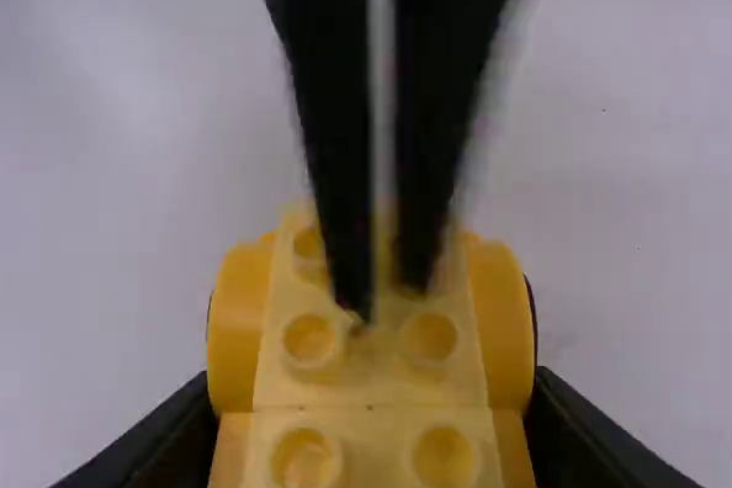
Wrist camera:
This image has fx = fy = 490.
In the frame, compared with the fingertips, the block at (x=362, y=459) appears lower.
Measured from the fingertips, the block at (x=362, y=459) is 3.4 centimeters away.
